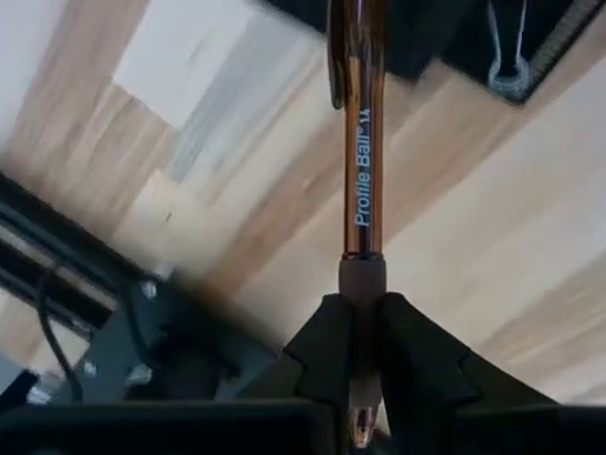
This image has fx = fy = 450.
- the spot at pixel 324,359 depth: 7 centimeters
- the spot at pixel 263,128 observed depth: 24 centimeters
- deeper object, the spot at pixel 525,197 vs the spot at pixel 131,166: The spot at pixel 131,166
